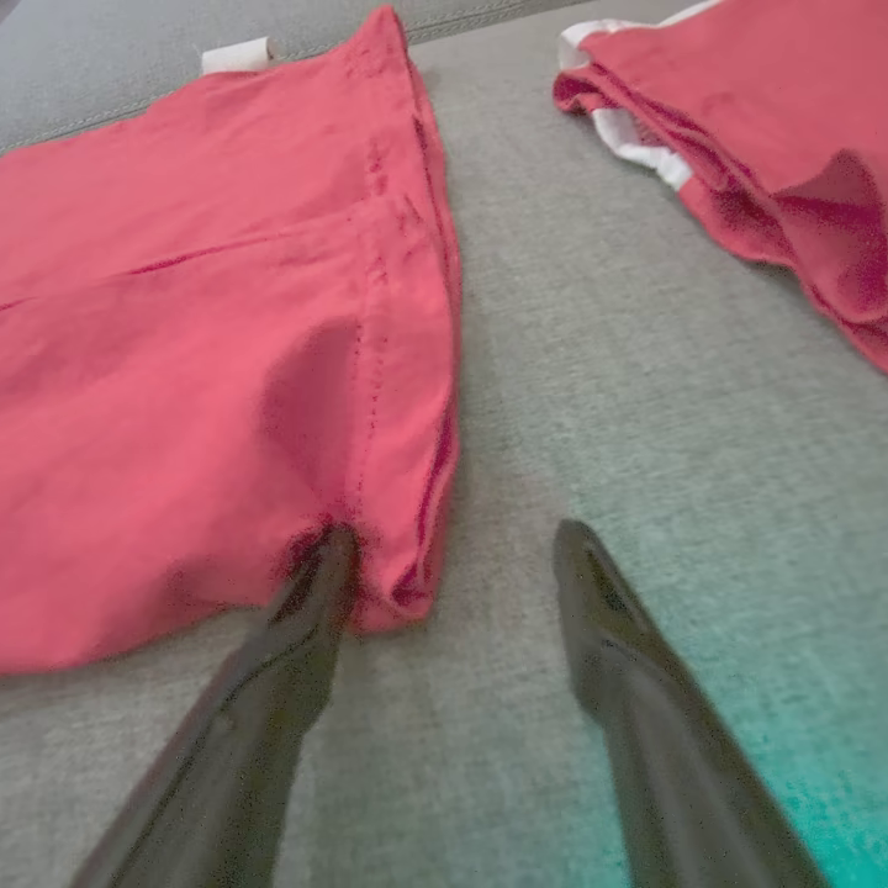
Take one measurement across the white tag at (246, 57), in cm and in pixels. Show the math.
Actual size ≈ 2.9 cm
Opposite edges: (202, 68), (275, 51)
Apparent size = √((275 - 202)² + (68 - 51)²) = 75 px
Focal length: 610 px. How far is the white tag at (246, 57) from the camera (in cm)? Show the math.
Distance = focal length · actual size / apparent size = 610 · 2.9 / 75 = 23.6 cm
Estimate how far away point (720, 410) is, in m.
0.110
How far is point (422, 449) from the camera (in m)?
0.109
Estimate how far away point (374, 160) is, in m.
0.166
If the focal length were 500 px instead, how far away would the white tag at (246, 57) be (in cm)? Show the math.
Distance = focal length · actual size / apparent size = 500 · 2.9 / 75 = 19.3 cm
